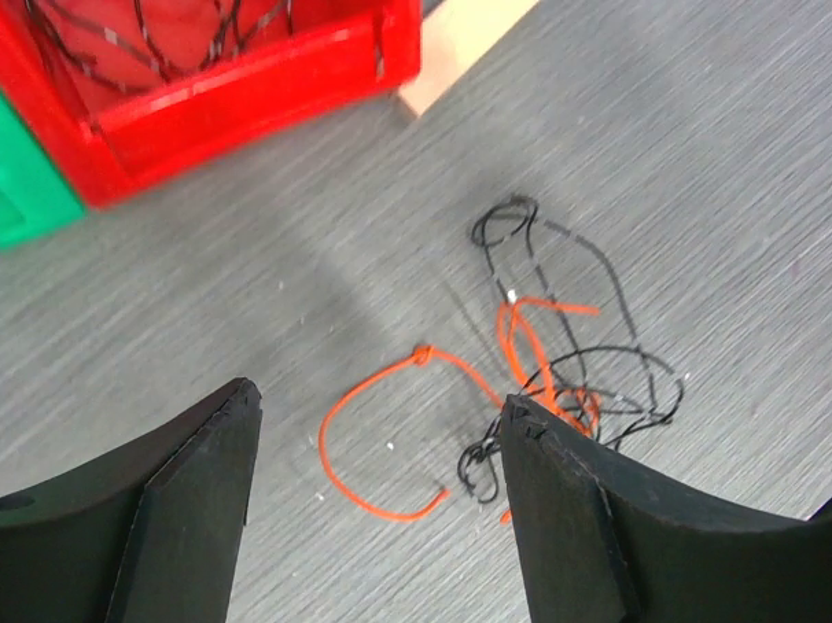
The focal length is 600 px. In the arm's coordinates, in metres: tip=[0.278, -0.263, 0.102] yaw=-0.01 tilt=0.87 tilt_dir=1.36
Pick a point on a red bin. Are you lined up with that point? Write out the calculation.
Red bin: pixel (133, 117)
Going straight down, the gripper lands at: (329, 372)
Gap right in the picture ≈ -0.064 m
Gap up in the picture ≈ 0.079 m
Picture right, in the arm's axes = (cos(yaw), sin(yaw)) = (cos(-0.01), sin(-0.01)) = (1.000, -0.010)
Picture up, in the arm's axes = (-sin(yaw), cos(yaw)) = (0.010, 1.000)
Move = gap right × picture right + gap up × picture up = -0.064 × (1.000, -0.010) + 0.079 × (0.010, 1.000) = (-0.063, 0.080) m
New position = tip + move = (0.278, -0.263) + (-0.063, 0.080) = (0.215, -0.183) m
Length of the move = √((-0.063)² + 0.080²) = 0.102 m
Lined up (within 0.02 m)? 0.102 ≥ 0.02, so no
